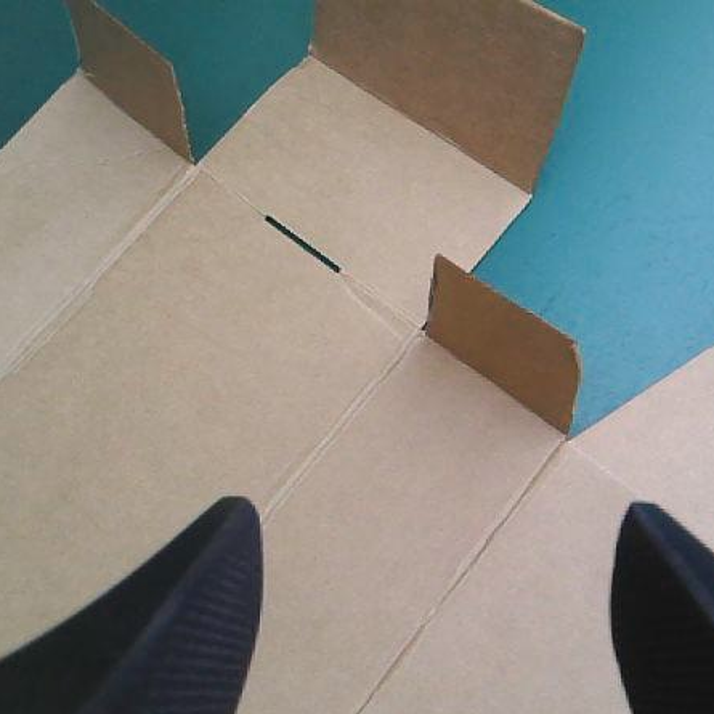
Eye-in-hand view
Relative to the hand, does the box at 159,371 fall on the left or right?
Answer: Left
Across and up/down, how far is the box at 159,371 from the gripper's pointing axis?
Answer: Left 6.0 in; down 3.8 in
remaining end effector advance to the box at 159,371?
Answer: 12.1 in
